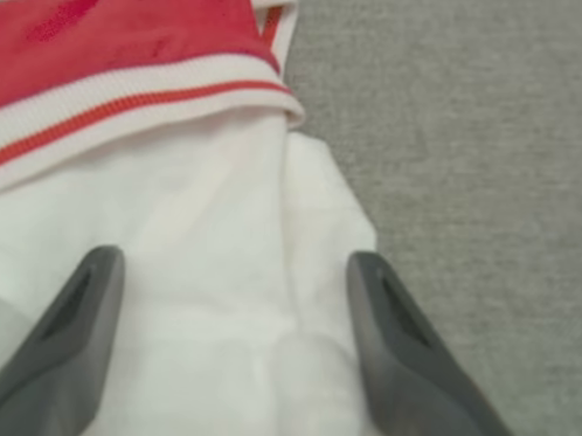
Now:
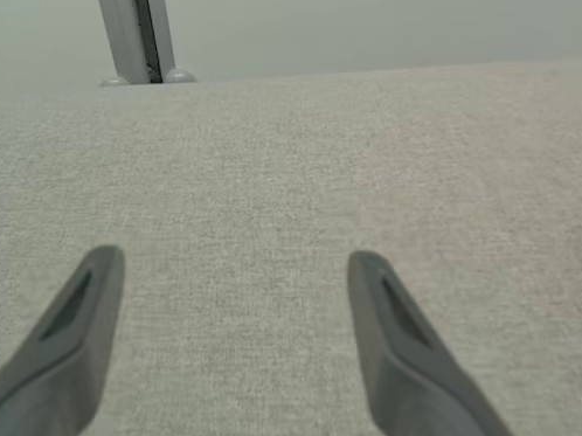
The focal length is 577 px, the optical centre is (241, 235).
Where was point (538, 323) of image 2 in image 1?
out of view
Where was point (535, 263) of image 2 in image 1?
out of view
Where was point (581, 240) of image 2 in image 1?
out of view
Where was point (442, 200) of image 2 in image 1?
out of view
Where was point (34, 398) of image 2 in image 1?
on the gripper
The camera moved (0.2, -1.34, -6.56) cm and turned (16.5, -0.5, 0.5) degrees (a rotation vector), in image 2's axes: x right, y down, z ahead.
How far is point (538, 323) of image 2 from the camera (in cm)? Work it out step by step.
Same point in image 1: out of view, so can't triangulate
Estimated depth ≈ 18.5 cm
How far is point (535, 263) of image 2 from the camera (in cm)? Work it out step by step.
Same point in image 1: out of view, so can't triangulate
Estimated depth ≈ 20.6 cm
